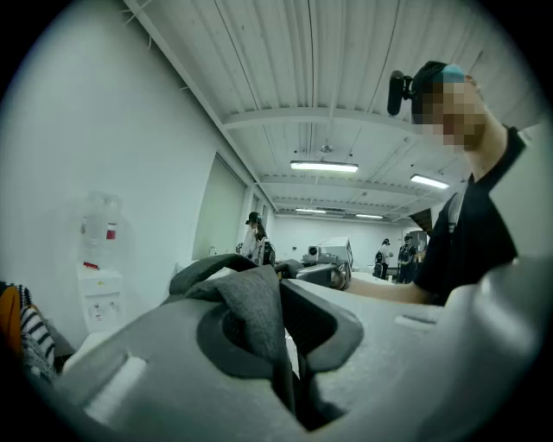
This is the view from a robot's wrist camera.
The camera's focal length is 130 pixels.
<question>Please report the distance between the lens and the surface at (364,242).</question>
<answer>4348 millimetres</answer>
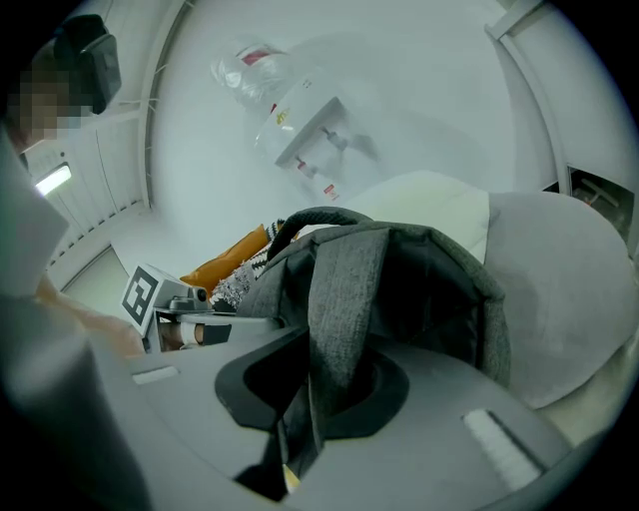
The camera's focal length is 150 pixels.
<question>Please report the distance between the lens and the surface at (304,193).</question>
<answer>437 millimetres</answer>
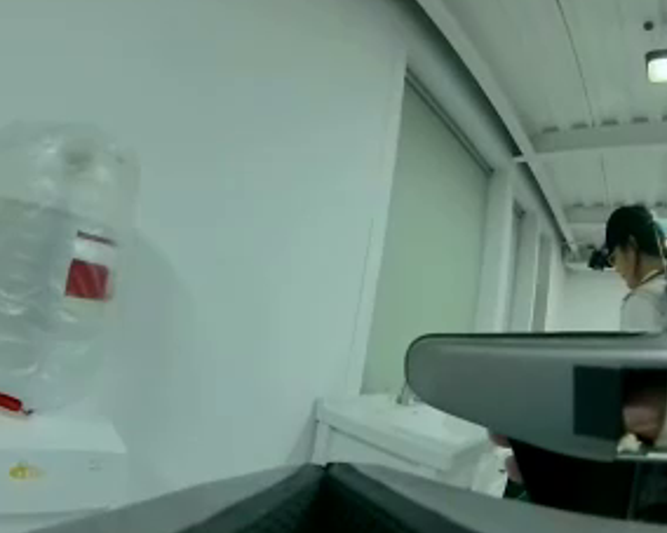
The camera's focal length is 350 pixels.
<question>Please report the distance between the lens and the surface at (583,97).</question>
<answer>2211 millimetres</answer>
